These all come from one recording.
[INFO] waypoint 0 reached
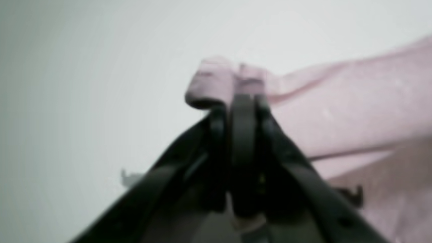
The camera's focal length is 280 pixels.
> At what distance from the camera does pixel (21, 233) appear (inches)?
Roughly 11.0 in.
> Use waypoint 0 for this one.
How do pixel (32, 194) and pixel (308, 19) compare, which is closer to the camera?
That would be pixel (308, 19).
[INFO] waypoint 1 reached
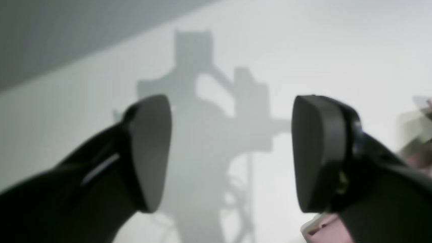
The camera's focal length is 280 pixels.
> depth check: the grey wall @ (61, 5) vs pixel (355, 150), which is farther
It would be the grey wall @ (61, 5).
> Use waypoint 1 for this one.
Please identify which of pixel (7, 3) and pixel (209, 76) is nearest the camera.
Closer: pixel (209, 76)
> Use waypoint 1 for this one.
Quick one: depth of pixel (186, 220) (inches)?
That's 11.5 in.
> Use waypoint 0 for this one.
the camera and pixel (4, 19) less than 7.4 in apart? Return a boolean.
false
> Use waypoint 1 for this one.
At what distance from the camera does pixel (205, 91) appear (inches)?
It's 12.0 in away.
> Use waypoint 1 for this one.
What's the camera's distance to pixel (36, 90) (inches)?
Maybe 13.6 in.
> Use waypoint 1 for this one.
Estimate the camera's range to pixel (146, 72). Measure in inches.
It's about 12.5 in away.
